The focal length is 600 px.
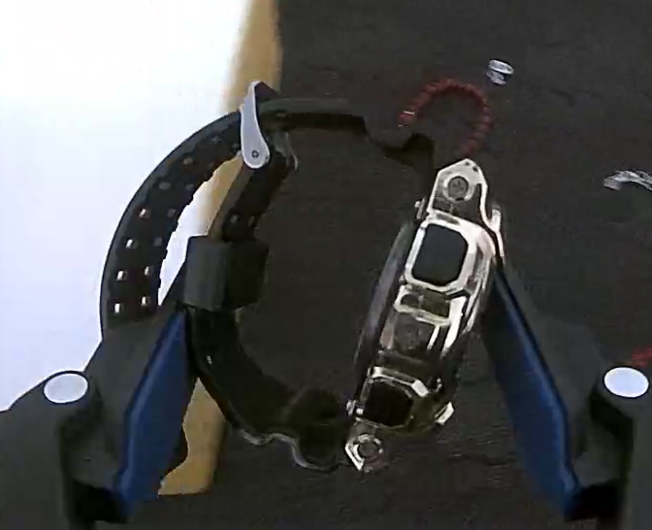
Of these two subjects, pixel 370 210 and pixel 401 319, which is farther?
pixel 370 210

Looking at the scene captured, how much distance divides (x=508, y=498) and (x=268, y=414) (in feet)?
0.81

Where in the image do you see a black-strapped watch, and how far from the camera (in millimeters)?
(425, 297), 86 millimeters

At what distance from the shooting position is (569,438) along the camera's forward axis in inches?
2.94

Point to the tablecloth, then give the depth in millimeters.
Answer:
(532, 511), 303 millimeters

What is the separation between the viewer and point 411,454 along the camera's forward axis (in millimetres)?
318

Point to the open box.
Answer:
(27,171)

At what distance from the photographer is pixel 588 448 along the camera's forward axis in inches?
2.89

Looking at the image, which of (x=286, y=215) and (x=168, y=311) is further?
(x=286, y=215)

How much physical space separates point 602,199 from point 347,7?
0.24 m

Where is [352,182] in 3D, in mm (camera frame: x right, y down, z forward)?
(17, -53, 380)

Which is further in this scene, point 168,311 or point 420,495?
point 420,495

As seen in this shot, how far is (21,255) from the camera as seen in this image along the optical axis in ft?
1.18

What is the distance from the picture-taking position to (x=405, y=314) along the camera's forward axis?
8.7cm

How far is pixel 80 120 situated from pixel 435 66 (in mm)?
264

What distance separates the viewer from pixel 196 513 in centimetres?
30.8

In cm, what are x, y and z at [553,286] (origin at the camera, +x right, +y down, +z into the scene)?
(13.9, 1.8, 35.0)

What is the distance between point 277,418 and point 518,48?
1.288 feet

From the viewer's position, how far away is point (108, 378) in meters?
0.09

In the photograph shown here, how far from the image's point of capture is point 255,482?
314 mm
